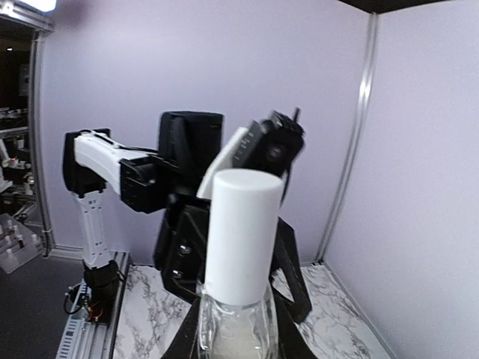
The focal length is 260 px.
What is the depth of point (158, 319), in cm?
57.7
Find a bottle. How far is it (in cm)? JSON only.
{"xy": [236, 321], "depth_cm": 6.1}
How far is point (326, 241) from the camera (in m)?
0.92
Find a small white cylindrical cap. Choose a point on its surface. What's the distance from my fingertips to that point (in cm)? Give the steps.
Where the fingertips would meet: pixel (235, 307), depth ≈ 9.4 cm
Small white cylindrical cap: pixel (247, 194), depth ≈ 5.5 cm
Ahead = object depth − fingertip depth = 5.5 − 9.4 = -3.9 cm
Right of the fingertips ≈ 0.2 cm
Down from the fingertips ≈ -4.8 cm
Straight-line distance = √(ahead² + right² + down²) = √((-3.9)² + 0.2² + (-4.8)²) = 6.2 cm
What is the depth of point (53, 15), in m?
0.51
